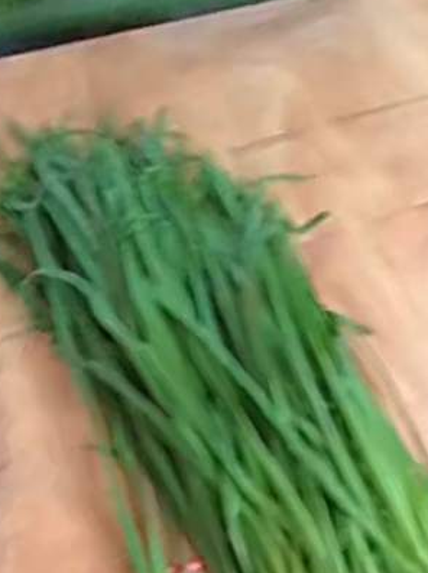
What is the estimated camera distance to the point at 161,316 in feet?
1.652

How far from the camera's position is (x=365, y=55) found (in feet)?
2.570

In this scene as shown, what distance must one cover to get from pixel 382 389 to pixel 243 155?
239 mm

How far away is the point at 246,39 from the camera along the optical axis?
2.572 feet

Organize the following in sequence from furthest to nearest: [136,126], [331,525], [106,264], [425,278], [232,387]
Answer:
[136,126] > [425,278] > [106,264] > [232,387] > [331,525]

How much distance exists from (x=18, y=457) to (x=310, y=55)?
482 millimetres

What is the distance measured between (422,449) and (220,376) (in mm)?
137

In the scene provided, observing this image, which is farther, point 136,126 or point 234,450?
point 136,126

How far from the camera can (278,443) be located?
0.447 m

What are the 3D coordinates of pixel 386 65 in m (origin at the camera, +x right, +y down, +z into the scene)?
(0.160, -0.206, 0.774)

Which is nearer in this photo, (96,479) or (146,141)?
(96,479)

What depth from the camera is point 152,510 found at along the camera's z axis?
0.461 m

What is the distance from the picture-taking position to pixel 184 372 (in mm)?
478

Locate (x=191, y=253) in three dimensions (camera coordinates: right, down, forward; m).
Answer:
(-0.015, -0.022, 0.548)

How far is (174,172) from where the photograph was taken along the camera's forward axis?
2.069 feet

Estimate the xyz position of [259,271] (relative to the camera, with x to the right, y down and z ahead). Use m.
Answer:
(0.028, -0.010, 0.520)

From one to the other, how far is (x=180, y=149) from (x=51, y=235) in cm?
15.0

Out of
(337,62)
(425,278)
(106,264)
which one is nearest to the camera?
(106,264)

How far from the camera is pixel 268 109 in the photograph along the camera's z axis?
0.726 m

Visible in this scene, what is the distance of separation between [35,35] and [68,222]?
15.61 inches

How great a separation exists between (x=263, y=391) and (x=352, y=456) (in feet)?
0.199

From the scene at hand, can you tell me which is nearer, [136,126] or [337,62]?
[136,126]

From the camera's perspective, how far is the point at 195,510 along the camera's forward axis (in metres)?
0.449
